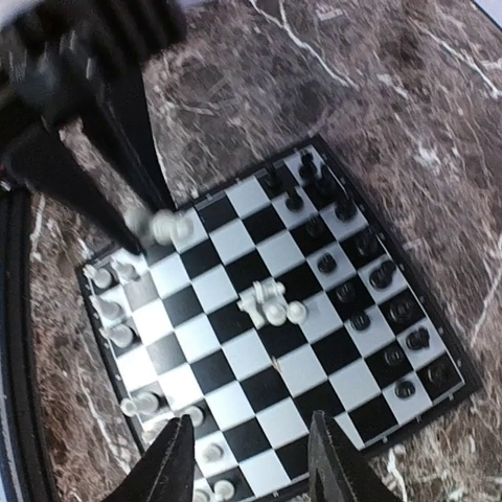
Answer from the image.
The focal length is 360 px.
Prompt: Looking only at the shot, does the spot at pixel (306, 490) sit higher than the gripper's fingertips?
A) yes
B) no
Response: B

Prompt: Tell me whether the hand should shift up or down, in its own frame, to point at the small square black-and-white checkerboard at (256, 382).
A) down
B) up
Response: A

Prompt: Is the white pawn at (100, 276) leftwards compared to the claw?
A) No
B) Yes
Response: B

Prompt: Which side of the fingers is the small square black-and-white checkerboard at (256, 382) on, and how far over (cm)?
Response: 0.4 centimetres right

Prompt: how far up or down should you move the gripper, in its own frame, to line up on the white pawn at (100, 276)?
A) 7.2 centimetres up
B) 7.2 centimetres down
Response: B

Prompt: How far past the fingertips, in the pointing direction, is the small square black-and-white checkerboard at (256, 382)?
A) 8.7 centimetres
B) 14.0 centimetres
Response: B

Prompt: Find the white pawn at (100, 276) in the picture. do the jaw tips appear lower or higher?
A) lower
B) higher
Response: A

